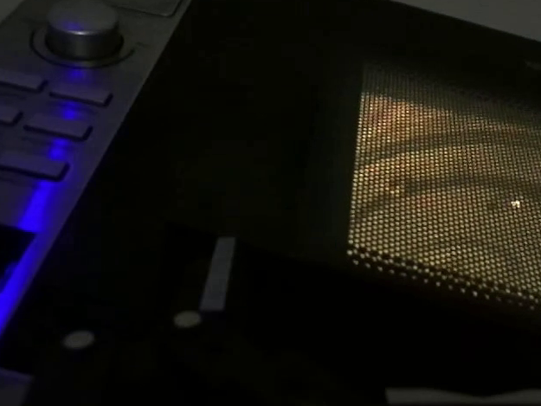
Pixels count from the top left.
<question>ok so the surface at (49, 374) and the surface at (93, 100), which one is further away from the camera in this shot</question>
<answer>the surface at (93, 100)</answer>
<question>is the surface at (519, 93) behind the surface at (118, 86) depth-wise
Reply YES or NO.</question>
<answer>YES</answer>
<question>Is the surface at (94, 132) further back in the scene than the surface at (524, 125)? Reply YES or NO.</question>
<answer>NO</answer>
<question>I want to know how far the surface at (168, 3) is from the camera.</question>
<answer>about 30.5 centimeters</answer>
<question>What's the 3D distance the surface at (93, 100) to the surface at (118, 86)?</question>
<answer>about 1.5 centimeters</answer>
